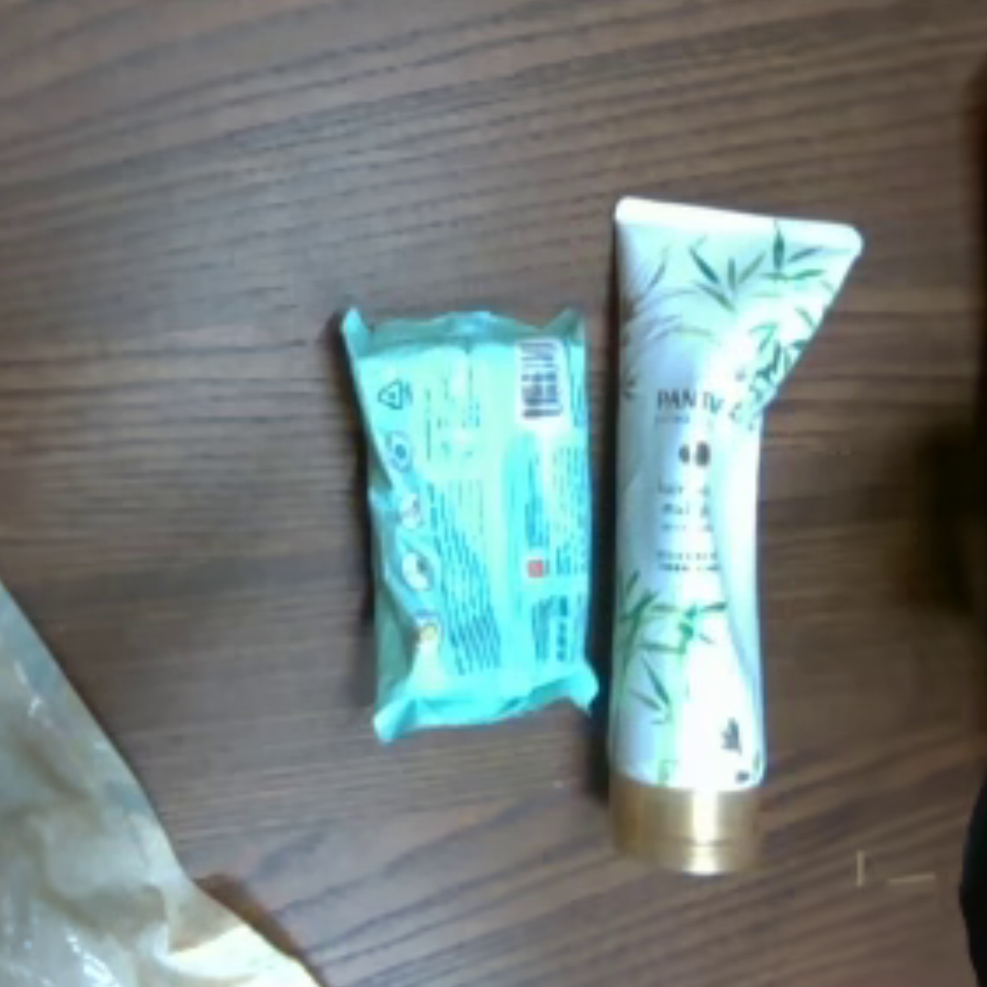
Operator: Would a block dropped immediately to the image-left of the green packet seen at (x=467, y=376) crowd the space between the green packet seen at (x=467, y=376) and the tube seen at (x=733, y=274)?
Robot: no
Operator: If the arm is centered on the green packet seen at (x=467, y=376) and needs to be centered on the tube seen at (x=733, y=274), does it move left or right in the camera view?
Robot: right
